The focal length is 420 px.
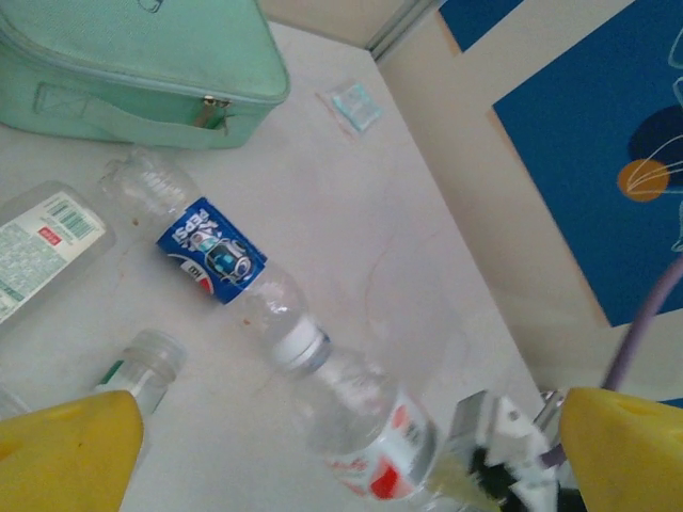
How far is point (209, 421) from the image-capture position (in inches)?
13.11

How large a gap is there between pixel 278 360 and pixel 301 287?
0.314ft

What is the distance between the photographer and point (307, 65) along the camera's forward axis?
63.8 centimetres

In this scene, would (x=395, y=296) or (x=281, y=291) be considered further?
(x=395, y=296)

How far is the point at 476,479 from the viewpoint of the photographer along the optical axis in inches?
9.47

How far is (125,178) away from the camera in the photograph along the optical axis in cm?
32.1

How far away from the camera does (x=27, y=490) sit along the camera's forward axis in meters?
0.06

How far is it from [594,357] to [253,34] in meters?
0.69

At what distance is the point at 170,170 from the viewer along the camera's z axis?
34.6cm

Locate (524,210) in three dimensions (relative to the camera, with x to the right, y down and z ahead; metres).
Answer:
(0.313, -0.077, 0.717)

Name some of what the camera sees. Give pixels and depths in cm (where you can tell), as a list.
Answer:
- mint green zip case (128,64): 31.6 cm
- small clear packet (355,107)

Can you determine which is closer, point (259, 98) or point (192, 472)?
point (192, 472)

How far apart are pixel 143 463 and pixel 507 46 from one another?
0.76 metres

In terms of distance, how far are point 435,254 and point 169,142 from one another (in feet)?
1.36

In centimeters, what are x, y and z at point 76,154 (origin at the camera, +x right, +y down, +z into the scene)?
(-22.6, -8.6, 35.3)

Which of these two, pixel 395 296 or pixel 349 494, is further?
pixel 395 296

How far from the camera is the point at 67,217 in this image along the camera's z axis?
0.27m

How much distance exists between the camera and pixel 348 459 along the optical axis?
25.0cm
